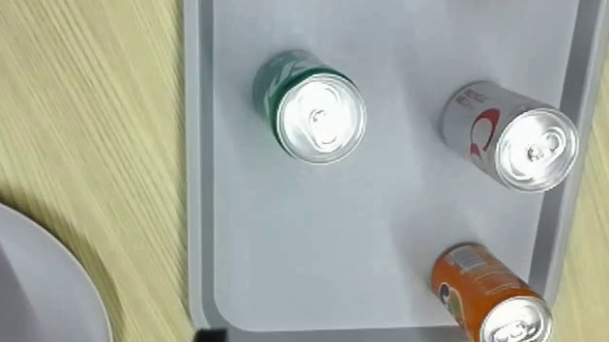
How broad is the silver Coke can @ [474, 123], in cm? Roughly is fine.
Approximately 5 centimeters.
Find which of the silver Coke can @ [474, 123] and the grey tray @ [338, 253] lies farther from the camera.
The grey tray.
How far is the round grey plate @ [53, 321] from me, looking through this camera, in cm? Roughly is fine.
Approximately 55 centimeters.
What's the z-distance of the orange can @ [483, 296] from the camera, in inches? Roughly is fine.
Approximately 20 inches.
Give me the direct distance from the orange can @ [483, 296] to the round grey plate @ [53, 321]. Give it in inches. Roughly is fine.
Approximately 13 inches.
